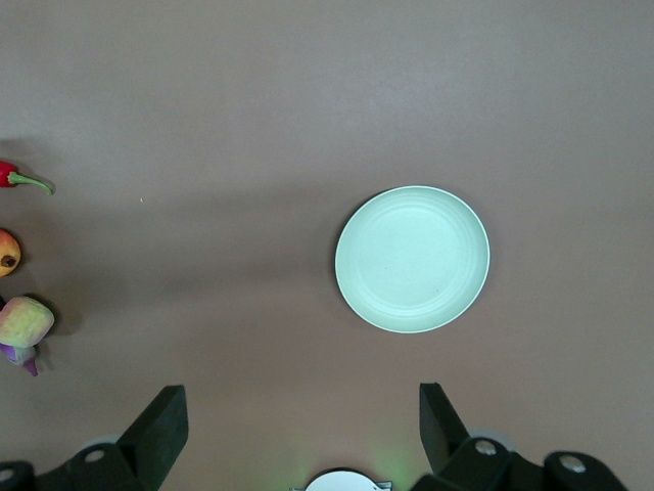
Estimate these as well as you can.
- What's the lateral misalignment of the mint green plate at (412, 251) relative to the jaws? Measure in centimeters. Round it.
= 14 right
- How far must I push the gripper forward so the fingertips line up with the mint green plate at (412, 251)? Measure in centimeters. Round it. Just the number.
= 42
